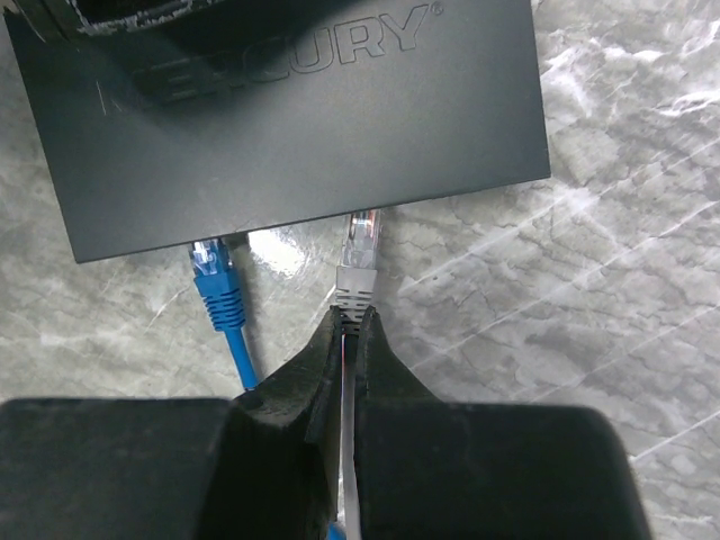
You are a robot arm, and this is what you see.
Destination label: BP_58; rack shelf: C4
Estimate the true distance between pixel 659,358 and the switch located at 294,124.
156 millimetres

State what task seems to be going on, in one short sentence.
The gripper seems to be plugging in or unplugging a grey network cable.

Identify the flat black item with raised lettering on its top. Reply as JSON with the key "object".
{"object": "network switch"}

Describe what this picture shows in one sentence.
A black gripper holds a grey network cable at the edge of a black Mercury network device, with a blue cable beside it, on a grey marble-patterned surface.

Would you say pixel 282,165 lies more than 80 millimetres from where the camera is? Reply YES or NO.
YES

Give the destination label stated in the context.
BP_58

